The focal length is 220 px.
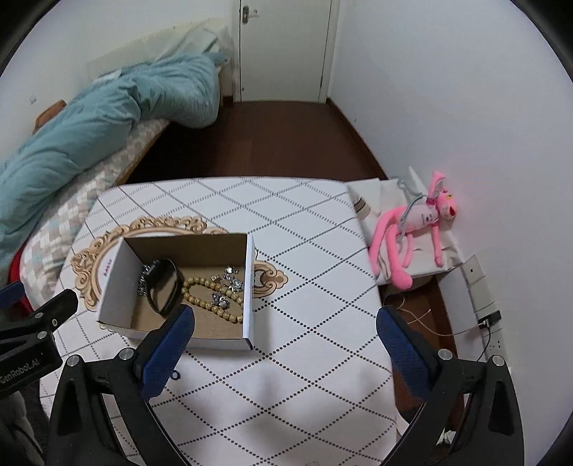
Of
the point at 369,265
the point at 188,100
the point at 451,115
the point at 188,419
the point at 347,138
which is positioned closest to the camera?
the point at 188,419

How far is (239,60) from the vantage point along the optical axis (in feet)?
4.850

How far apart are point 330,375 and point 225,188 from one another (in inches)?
13.92

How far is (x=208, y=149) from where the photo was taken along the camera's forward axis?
4.193ft

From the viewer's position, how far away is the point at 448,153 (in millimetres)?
581

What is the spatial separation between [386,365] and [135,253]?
1.216ft

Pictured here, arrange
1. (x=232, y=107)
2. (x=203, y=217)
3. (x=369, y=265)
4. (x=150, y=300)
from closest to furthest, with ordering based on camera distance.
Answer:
1. (x=150, y=300)
2. (x=369, y=265)
3. (x=203, y=217)
4. (x=232, y=107)

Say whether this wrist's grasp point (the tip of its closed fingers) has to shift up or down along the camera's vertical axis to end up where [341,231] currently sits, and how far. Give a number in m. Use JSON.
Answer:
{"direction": "up", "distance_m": 0.057}

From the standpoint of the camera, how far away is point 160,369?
0.215ft

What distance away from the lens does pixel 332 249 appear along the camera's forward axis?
0.329 m

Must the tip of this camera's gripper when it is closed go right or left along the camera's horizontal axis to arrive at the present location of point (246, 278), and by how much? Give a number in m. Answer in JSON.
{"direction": "left", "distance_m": 0.039}

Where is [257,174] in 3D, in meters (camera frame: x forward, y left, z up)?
(1.138, 0.146, 0.368)

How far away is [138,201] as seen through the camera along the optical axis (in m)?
0.371

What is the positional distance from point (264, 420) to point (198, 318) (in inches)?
5.88

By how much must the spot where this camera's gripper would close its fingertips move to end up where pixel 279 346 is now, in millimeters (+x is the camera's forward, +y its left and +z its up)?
(114, 8, -86)

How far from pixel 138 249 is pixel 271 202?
0.756 ft

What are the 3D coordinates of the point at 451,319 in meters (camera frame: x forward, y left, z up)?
(0.599, -0.607, -0.276)

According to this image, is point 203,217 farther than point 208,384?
Yes

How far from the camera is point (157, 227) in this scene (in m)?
0.336

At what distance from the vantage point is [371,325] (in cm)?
26.1

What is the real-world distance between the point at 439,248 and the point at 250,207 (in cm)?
64.1

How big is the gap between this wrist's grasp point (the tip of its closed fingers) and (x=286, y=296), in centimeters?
15.6

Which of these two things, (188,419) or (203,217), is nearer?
(188,419)

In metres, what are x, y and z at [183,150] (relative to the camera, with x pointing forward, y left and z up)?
(1.270, 0.675, 0.618)

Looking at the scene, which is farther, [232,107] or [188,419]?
[232,107]

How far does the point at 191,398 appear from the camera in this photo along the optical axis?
19.4cm

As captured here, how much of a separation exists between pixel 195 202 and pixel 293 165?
0.944 m
